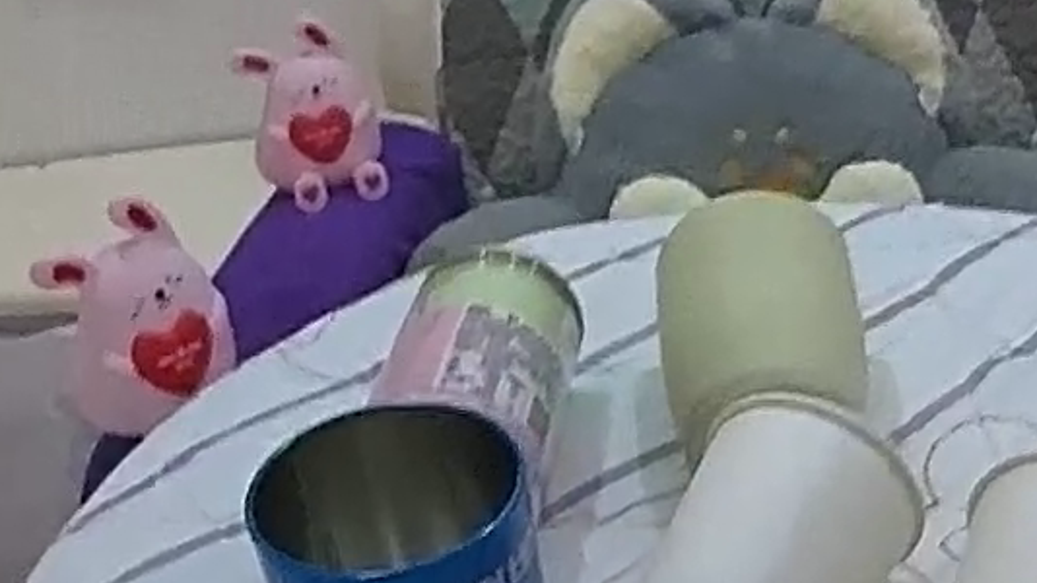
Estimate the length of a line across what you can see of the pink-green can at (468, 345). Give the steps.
Real size: about 6.1 cm
Endpoints: (403, 324), (569, 378)
Size in pixels = sqrt((569 - 403)^2 + (378 - 324)^2) = 175 px
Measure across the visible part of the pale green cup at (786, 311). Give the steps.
Real size: about 7.2 cm
Endpoints: (659, 338), (857, 296)
Size in pixels = sqrt((857 - 659)^2 + (338 - 296)^2) = 202 px
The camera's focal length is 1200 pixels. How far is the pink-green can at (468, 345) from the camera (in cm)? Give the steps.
Distance from the camera = focal length * real size / size in pixels = 1200 * 6.1 / 175 = 41.8 cm
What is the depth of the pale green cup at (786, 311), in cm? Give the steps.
Distance from the camera = focal length * real size / size in pixels = 1200 * 7.2 / 202 = 42.8 cm
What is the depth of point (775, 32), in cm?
104.5
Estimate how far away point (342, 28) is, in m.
1.394
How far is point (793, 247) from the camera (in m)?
0.431
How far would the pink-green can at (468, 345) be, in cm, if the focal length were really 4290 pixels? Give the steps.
Distance from the camera = focal length * real size / size in pixels = 4290 * 6.1 / 175 = 149.5 cm
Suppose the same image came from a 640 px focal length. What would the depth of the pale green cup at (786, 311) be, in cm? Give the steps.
Distance from the camera = focal length * real size / size in pixels = 640 * 7.2 / 202 = 22.8 cm
